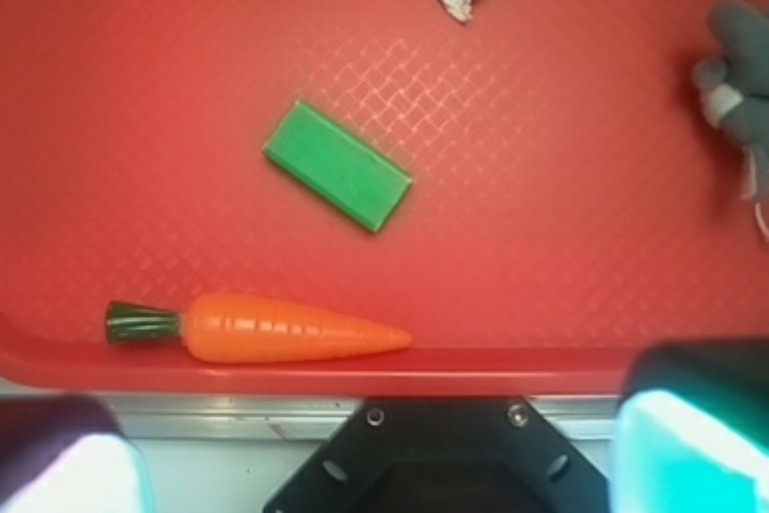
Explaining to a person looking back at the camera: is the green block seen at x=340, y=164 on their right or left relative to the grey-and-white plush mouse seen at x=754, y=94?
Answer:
Right.
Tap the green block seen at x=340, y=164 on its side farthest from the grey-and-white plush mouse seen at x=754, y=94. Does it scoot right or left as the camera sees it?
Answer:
Right.
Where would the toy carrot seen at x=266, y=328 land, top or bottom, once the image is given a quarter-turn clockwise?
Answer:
Top.
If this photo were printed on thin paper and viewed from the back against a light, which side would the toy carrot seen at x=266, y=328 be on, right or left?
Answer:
Right.
